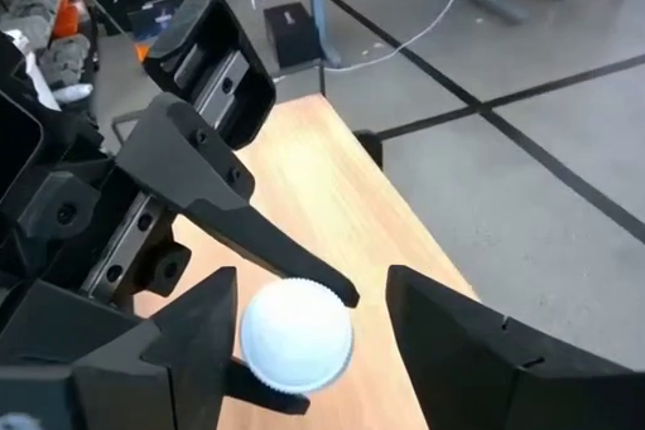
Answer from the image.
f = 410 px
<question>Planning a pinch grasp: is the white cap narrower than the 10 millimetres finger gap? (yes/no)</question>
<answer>no</answer>
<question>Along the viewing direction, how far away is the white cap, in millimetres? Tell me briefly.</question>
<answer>About 96 millimetres.</answer>
